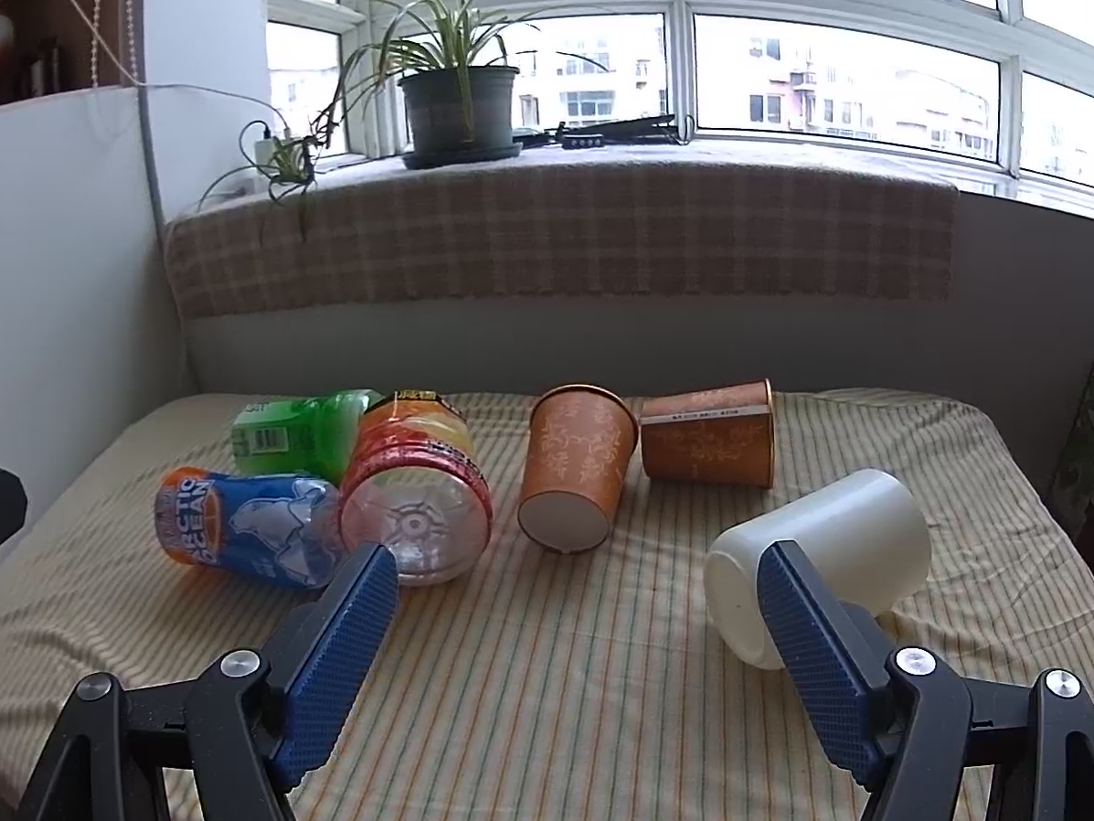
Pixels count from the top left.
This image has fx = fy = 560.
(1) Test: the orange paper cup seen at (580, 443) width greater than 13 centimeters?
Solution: no
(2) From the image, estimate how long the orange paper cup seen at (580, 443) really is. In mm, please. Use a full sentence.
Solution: The longest visible dimension of the orange paper cup seen at (580, 443) is 104 millimeters.
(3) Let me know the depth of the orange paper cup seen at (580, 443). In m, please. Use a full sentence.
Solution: From the lens, the orange paper cup seen at (580, 443) is about 0.321 meters away.
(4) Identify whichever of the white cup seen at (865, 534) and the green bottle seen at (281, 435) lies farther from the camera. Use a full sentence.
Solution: Out of the white cup seen at (865, 534) and the green bottle seen at (281, 435), the one further from the camera is the green bottle.
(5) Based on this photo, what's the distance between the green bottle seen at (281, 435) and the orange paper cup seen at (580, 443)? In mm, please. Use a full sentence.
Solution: The real-world distance between the green bottle seen at (281, 435) and the orange paper cup seen at (580, 443) is approximately 218 millimeters.
